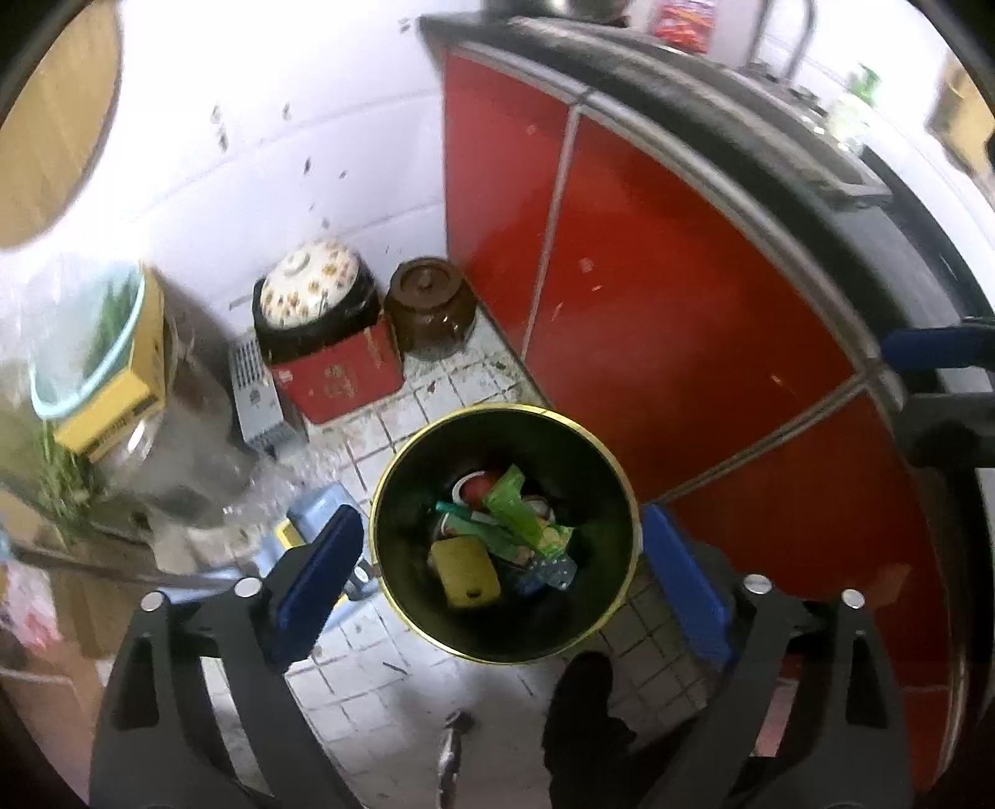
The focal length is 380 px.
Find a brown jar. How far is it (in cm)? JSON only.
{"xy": [430, 308], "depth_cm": 78.9}
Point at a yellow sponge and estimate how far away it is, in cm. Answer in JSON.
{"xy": [465, 571], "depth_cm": 42.7}
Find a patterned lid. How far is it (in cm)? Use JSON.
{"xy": [310, 285], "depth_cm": 62.1}
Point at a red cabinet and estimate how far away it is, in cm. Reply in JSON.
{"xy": [653, 299], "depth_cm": 39.0}
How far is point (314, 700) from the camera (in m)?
0.578
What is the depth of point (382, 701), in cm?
59.9
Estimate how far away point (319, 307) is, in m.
0.626
